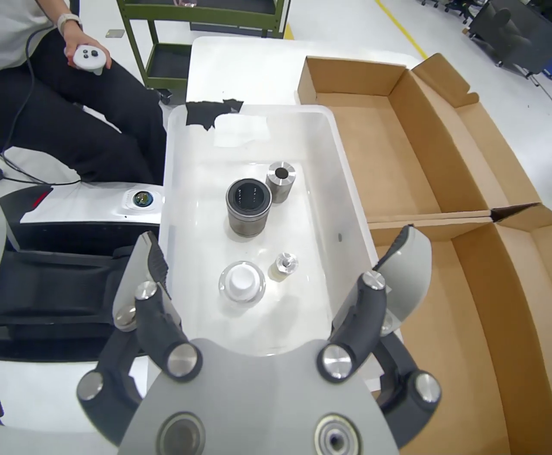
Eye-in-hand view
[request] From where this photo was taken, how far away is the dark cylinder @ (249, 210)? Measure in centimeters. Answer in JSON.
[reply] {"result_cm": 22.4}
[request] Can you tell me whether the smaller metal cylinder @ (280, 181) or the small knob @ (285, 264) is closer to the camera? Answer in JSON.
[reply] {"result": "small knob"}
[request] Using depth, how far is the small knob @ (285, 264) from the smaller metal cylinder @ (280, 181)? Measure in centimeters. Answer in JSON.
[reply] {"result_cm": 10.5}
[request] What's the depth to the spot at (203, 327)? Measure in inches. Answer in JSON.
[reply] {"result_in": 9.3}
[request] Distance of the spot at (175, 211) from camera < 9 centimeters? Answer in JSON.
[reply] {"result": false}
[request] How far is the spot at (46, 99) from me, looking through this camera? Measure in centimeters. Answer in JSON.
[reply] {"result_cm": 43.1}
